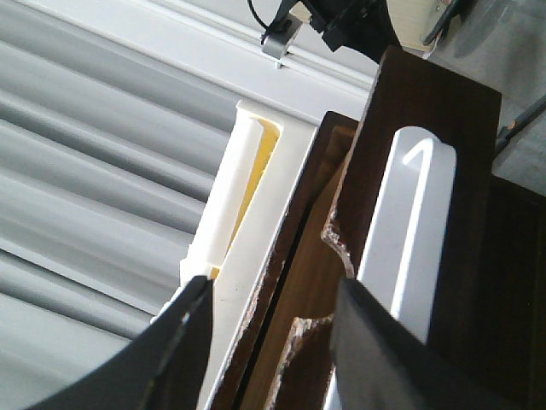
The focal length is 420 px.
The surface at [71, 260] appears at a camera distance of 79 centimetres.
The surface at [377, 153] appears at a camera distance of 23 centimetres.
The surface at [127, 32] appears at a camera distance of 107 centimetres.
The surface at [448, 354] appears at a camera distance of 19 centimetres.
The surface at [143, 216] appears at a camera distance of 89 centimetres.
The surface at [508, 224] appears at a camera distance of 34 centimetres.
